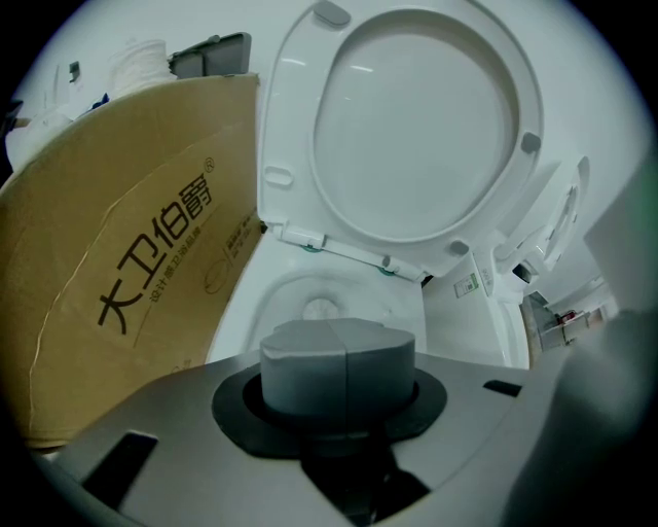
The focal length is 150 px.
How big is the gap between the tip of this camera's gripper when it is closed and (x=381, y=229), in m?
0.178

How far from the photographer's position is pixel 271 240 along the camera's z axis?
281 mm

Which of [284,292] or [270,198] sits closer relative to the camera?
[270,198]

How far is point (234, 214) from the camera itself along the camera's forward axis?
0.436 metres

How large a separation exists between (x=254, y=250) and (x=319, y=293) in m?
0.486

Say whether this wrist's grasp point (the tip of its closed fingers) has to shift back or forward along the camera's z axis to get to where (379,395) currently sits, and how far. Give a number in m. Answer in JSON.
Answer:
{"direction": "back", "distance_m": 0.043}

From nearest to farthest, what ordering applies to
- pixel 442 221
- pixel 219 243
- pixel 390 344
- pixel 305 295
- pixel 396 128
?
pixel 390 344
pixel 396 128
pixel 442 221
pixel 305 295
pixel 219 243

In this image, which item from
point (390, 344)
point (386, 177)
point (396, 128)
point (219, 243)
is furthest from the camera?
point (219, 243)

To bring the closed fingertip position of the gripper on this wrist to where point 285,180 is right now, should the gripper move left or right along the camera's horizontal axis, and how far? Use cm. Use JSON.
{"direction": "left", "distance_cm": 6.6}

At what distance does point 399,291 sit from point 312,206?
23.8 cm

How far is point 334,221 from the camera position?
0.233 meters

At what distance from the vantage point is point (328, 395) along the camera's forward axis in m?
0.065

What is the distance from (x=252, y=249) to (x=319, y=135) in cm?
62.8

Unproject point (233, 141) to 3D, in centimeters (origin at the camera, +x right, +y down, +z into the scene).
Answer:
(-24.3, -31.3, 29.5)

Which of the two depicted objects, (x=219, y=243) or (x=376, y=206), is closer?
(x=376, y=206)

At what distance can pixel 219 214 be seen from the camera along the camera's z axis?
1.170 ft

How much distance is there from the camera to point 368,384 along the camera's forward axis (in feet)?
0.220

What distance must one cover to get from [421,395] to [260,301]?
229mm

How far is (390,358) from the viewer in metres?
0.070

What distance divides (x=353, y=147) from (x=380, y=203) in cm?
8.2

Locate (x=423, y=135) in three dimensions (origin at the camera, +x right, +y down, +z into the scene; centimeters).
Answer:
(10.6, -14.8, 13.1)

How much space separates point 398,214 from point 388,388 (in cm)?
21.1

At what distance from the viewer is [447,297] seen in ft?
1.771

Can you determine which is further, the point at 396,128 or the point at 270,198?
the point at 270,198

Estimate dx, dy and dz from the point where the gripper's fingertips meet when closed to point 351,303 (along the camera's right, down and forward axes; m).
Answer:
(0.043, 0.040, 0.259)

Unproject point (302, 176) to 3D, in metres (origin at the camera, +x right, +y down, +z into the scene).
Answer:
(-0.034, -0.112, 0.180)

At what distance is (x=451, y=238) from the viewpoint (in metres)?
0.209
